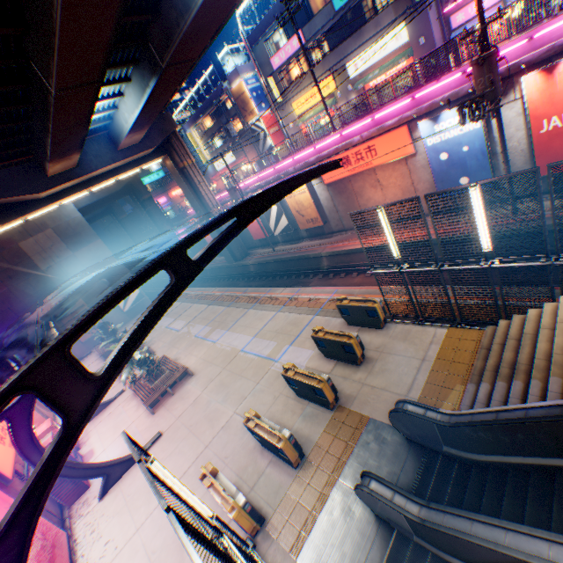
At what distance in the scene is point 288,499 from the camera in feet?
25.2

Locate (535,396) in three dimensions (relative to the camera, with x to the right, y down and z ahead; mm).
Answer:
(5261, 2380, 5836)

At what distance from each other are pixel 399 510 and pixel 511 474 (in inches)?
90.6

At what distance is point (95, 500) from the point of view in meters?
11.1

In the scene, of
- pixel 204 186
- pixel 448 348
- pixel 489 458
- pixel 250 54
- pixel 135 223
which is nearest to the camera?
pixel 489 458

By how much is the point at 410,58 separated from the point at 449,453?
27753 millimetres

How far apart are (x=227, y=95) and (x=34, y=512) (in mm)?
45030

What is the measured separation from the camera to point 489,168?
45.7ft

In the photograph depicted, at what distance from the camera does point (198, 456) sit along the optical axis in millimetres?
10477

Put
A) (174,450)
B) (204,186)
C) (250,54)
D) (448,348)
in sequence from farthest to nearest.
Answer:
(250,54) → (204,186) → (174,450) → (448,348)

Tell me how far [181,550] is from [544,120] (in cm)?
2027

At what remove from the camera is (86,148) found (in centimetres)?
2152

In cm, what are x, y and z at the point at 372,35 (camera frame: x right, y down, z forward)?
(740, -1999, 2289)

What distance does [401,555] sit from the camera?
5.73 metres

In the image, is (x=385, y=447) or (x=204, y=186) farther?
(x=204, y=186)

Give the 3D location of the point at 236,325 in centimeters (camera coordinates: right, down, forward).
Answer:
(-292, 286, 1812)

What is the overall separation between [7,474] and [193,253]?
3276cm

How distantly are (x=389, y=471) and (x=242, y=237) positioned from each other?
1112 inches

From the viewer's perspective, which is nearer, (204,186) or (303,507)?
(303,507)

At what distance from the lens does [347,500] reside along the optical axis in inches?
275

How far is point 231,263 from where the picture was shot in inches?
1265

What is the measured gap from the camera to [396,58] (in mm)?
22719

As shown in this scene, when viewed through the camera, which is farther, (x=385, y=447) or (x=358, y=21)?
(x=358, y=21)
